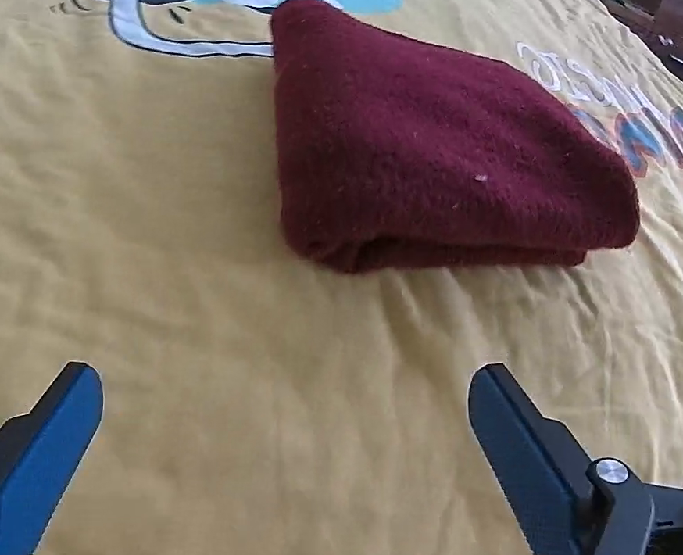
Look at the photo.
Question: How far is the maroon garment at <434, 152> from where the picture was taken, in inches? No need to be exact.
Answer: 11 in.

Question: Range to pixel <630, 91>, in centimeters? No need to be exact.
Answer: 62 cm.

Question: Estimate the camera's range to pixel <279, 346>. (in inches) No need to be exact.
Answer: 11 in.

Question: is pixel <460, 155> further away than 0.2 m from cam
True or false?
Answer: True.

